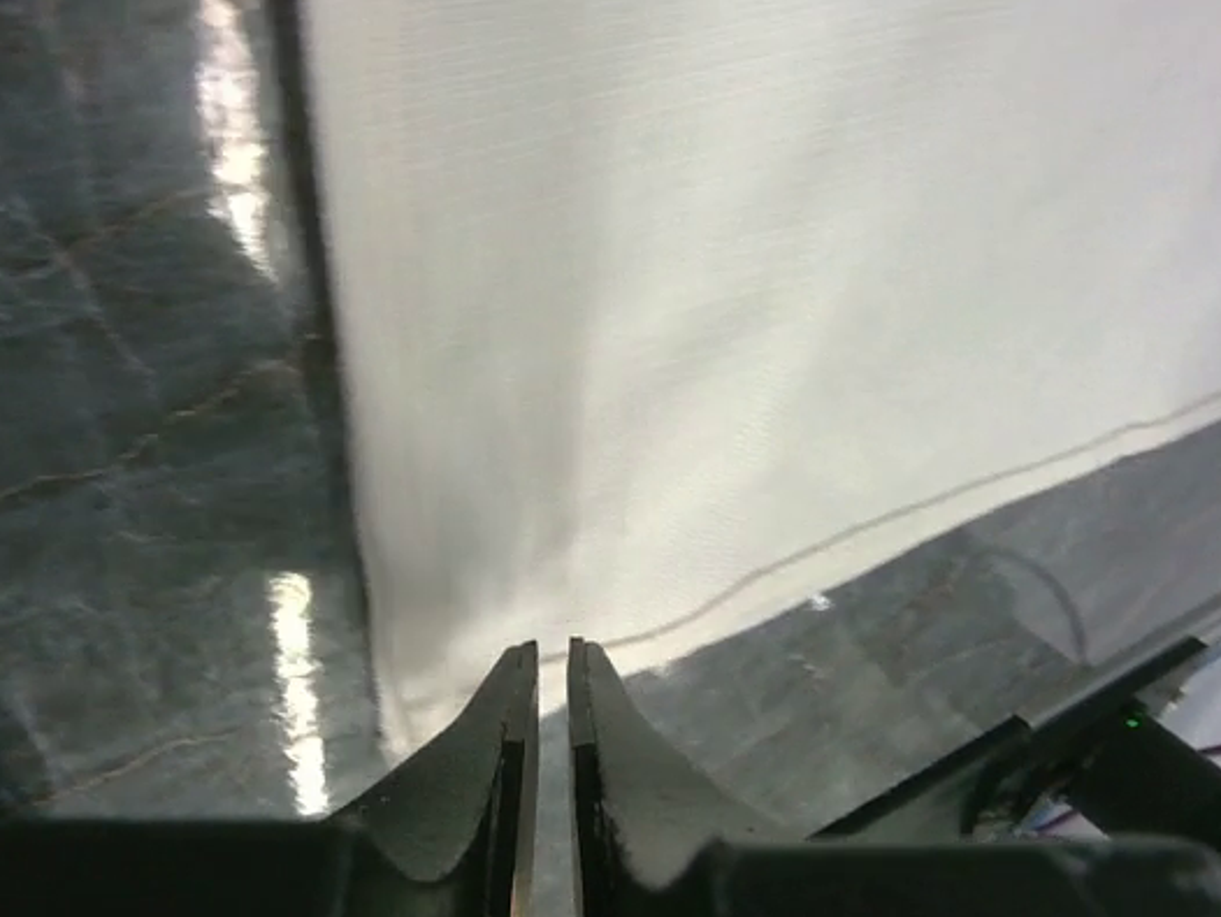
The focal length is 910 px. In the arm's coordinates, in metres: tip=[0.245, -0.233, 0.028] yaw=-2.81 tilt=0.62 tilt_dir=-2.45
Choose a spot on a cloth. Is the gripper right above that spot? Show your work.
Cloth: pixel (737, 289)
Where the gripper would land: (495, 603)
Error right in the picture ≈ 0.045 m
Error up in the picture ≈ 0.049 m
Picture right, in the arm's axes = (cos(yaw), sin(yaw)) = (cos(-2.81), sin(-2.81)) = (-0.946, -0.326)
Picture up, in the arm's axes = (-sin(yaw), cos(yaw)) = (0.326, -0.946)
Move = error right × picture right + error up × picture up = 0.045 × (-0.946, -0.326) + 0.049 × (0.326, -0.946) = (-0.027, -0.061) m
New position = tip + move = (0.245, -0.233) + (-0.027, -0.061) = (0.218, -0.294) m
Distance to move = √((-0.027)² + (-0.061)²) = 0.067 m
Lined up (within 0.02 m)? 0.067 ≥ 0.02, so no
